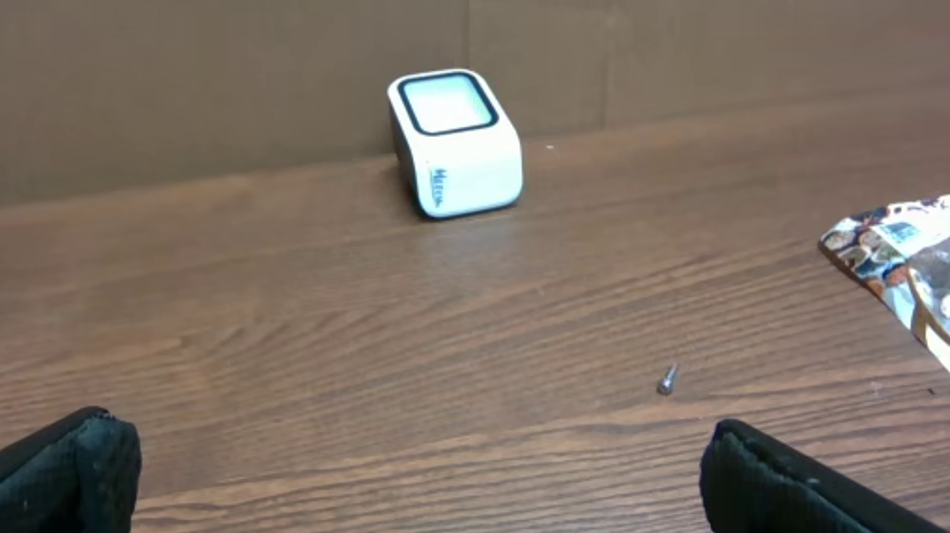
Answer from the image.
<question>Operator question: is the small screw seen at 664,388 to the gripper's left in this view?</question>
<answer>No.</answer>
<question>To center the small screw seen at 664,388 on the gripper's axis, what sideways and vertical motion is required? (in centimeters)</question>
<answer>Right by 13.5 cm, down by 14.5 cm.</answer>
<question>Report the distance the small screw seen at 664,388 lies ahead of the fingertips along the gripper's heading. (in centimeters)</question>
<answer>Roughly 18.1 cm.</answer>
